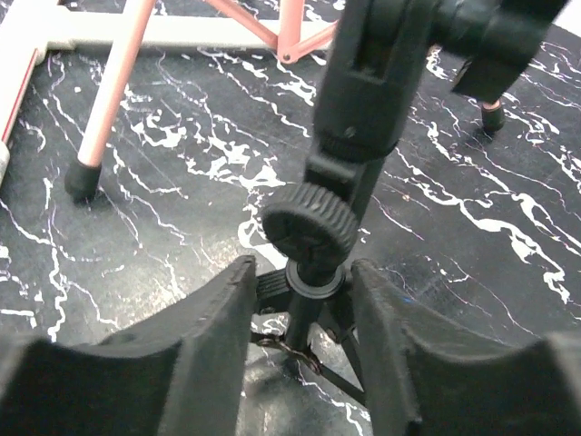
Length of the straight line joining pixel (323, 102) and pixel (441, 118) in centimeters?

32.5

Looking at this photo, what's the depth of pixel (251, 196) in centimeters?

28.7

Find the distance between pixel (441, 118) and the camera. (Unit: centimeters)

36.5

More than 60 centimeters between the camera and pixel (490, 291)? Write 1 for yes and 0 for no.

0

Depth to pixel (82, 337), please. (Unit: centimeters)

21.8

Which is farther out, pixel (63, 275) or pixel (184, 208)?

pixel (184, 208)

Estimate the distance that separates pixel (490, 291) and pixel (184, 208). (Unit: centimeters)

21.6

What depth does the camera see pixel (323, 102) at in centimeters?

7.8

